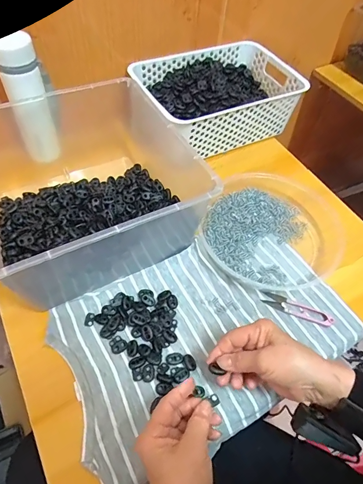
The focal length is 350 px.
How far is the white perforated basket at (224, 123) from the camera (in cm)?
70.0
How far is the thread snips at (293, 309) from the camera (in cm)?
50.1
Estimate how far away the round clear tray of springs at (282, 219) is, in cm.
56.5
